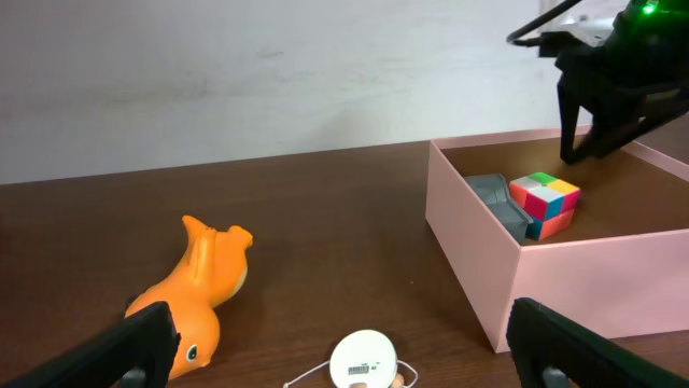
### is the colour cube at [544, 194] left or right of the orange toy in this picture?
right

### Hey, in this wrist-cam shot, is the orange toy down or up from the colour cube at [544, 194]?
down

